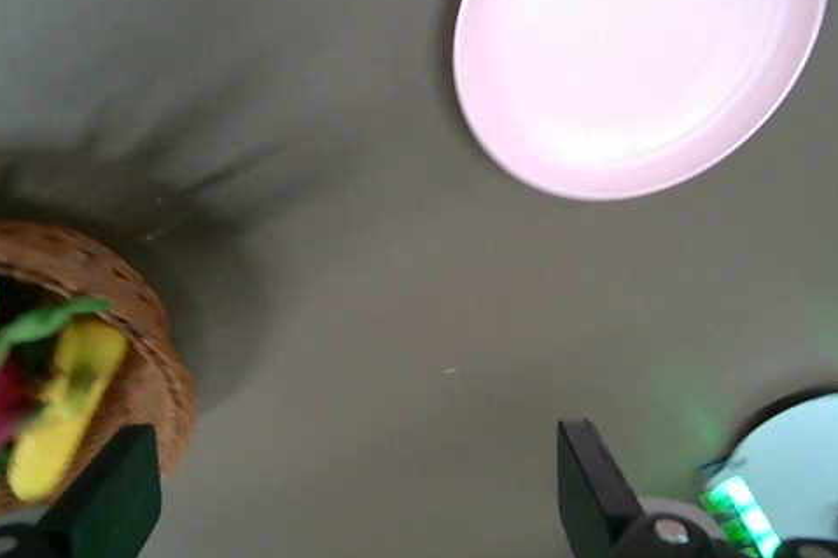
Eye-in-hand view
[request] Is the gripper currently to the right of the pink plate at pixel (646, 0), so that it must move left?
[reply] no
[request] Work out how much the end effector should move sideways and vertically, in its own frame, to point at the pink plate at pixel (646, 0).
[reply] right: 143 millimeters and up: 135 millimeters
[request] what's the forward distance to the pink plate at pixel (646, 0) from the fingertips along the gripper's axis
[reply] 213 millimeters
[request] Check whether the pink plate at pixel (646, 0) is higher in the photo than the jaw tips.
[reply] yes
